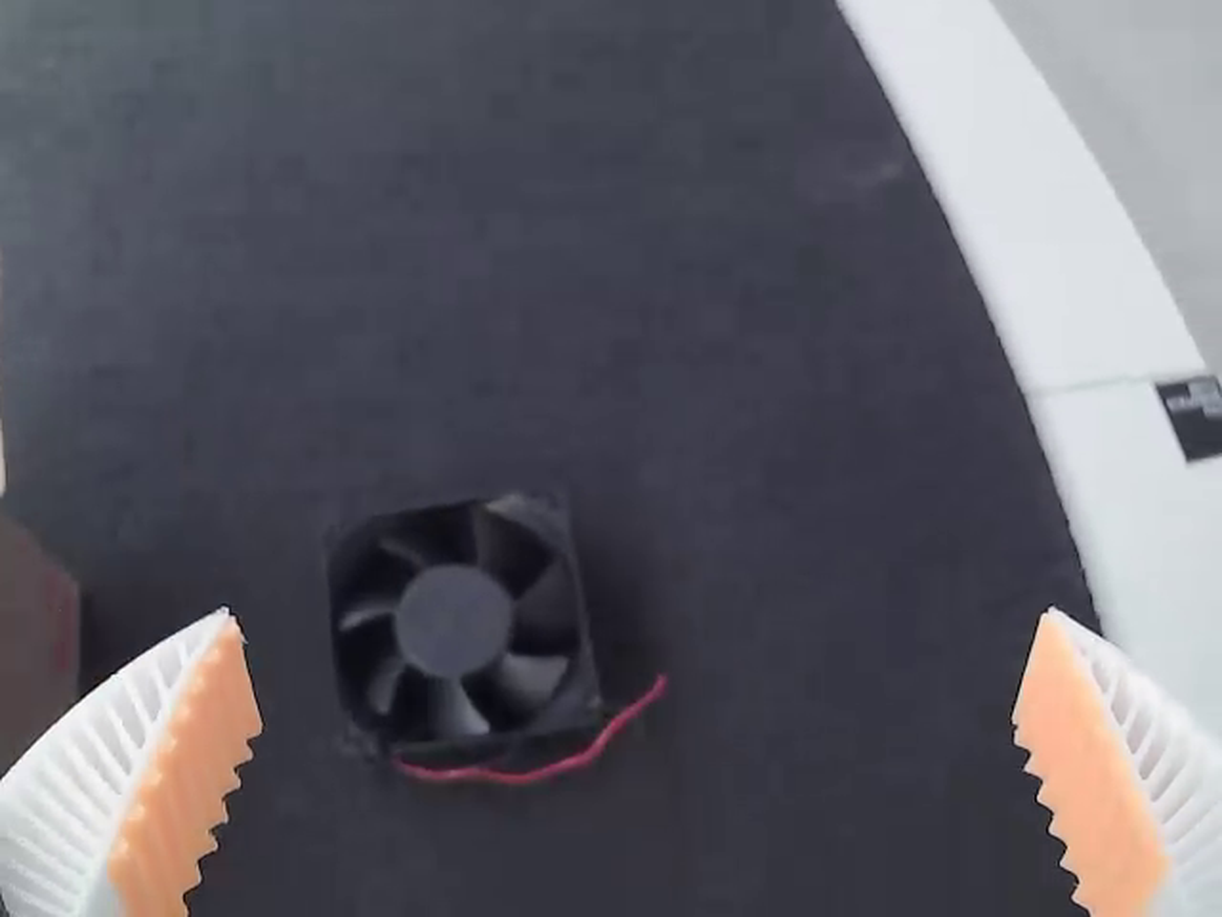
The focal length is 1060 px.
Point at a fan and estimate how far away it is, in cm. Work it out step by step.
Location: (461, 635)
Edge pixels: (337, 654), (583, 609)
Apparent span = √((583 − 337)² + (654 − 609)²) = 250 px
Physical span ≈ 9.0 cm
Depth = focal length × physical span / apparent span = 1060 × 9.0 / 250 = 38.2 cm
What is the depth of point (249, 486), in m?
0.42
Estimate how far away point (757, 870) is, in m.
0.35
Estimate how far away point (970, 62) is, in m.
0.57
